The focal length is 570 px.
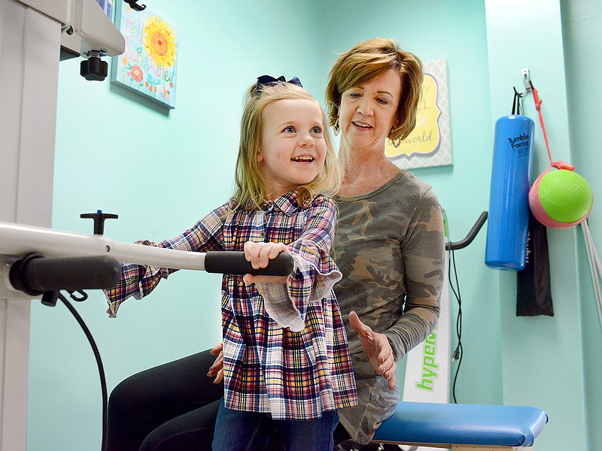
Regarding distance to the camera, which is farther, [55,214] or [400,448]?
[400,448]

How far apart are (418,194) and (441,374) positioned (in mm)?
1312

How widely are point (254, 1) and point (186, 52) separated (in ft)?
2.33

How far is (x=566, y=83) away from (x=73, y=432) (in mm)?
2443

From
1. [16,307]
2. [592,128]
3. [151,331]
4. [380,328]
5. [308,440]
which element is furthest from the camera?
[592,128]

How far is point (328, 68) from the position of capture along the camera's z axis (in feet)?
11.2

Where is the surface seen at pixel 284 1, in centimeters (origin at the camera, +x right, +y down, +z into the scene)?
(-9, -122, 309)

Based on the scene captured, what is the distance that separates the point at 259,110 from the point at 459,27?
2186 mm

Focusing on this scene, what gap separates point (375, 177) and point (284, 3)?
76.9 inches

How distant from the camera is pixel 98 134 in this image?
6.10 ft

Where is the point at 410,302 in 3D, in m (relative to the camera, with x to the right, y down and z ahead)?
(0.27, 0.19, 1.39)

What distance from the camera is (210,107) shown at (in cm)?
243

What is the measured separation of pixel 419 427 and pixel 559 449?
1.40 m

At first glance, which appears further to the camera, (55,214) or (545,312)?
(545,312)

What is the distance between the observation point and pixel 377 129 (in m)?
1.49

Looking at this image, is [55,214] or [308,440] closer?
[308,440]

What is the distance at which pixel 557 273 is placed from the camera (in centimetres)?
239

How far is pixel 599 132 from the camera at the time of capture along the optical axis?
2.58 meters

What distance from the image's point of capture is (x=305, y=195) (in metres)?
1.18

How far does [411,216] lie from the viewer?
1.38 m

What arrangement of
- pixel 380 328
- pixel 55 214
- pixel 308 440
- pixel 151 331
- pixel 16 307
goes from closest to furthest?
pixel 16 307 < pixel 308 440 < pixel 380 328 < pixel 55 214 < pixel 151 331

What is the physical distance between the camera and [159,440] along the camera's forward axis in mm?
1210

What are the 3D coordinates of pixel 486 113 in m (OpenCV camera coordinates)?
(0.95, -0.58, 2.91)
